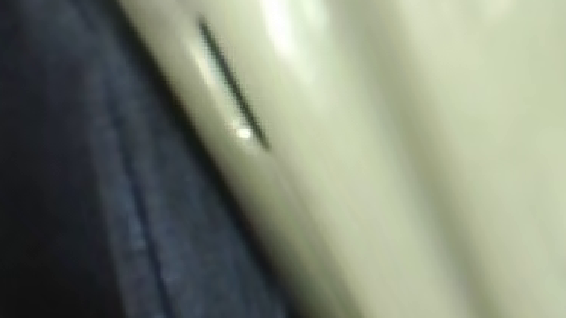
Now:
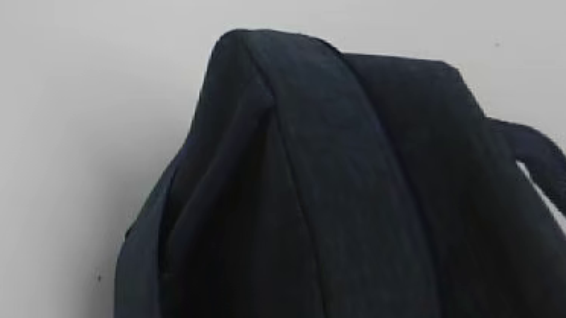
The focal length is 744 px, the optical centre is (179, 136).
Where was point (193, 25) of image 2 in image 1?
out of view
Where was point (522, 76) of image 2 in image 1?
out of view
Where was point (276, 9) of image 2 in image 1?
out of view
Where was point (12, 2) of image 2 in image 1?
out of view
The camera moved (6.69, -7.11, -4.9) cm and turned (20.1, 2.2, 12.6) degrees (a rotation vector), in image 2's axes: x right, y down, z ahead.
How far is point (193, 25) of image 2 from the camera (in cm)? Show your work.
Same point in image 1: out of view, so can't triangulate
Estimated depth ≈ 50.6 cm
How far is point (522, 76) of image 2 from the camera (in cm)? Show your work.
Same point in image 1: out of view, so can't triangulate
Estimated depth ≈ 51.2 cm
